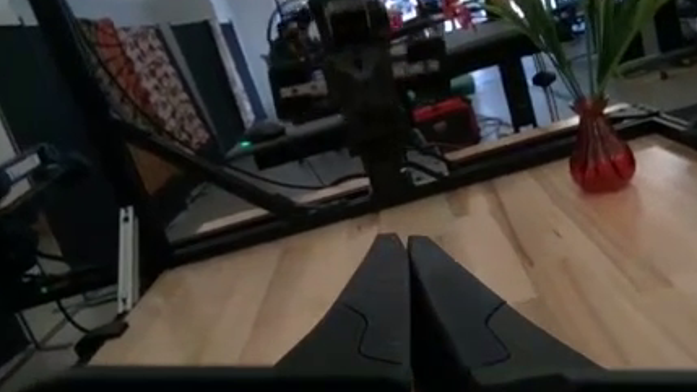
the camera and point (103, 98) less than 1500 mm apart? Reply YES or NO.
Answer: YES
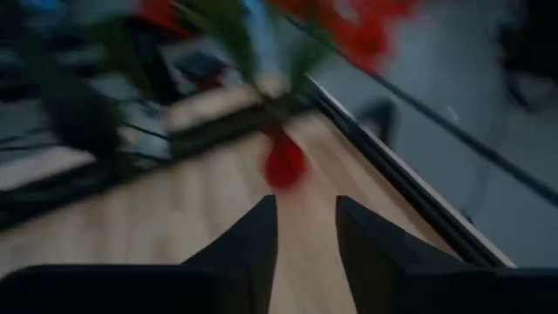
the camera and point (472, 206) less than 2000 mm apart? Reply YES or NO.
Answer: YES
